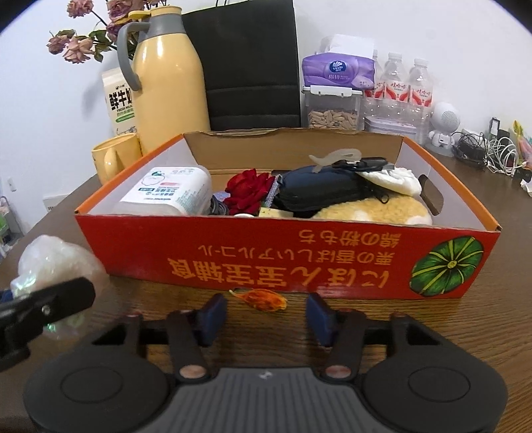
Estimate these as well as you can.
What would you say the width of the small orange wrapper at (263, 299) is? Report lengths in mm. 14 millimetres
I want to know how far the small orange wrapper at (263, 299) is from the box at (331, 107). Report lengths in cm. 39.9 centimetres
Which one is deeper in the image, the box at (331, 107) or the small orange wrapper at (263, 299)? The box
